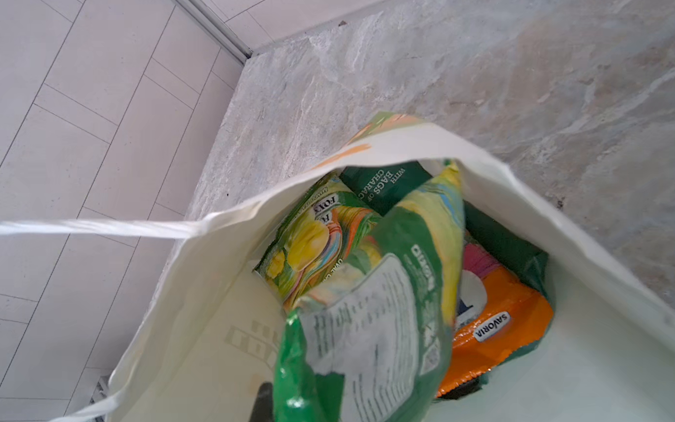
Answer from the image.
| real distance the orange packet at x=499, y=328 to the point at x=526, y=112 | 207 millimeters |
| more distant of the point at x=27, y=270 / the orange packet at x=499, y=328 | the point at x=27, y=270 |
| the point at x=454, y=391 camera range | 258 millimeters |
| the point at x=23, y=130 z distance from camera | 477 millimeters |
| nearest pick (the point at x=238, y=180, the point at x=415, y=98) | the point at x=415, y=98 |
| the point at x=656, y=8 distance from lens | 323 millimeters |
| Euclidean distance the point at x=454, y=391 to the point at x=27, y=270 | 675 millimeters |
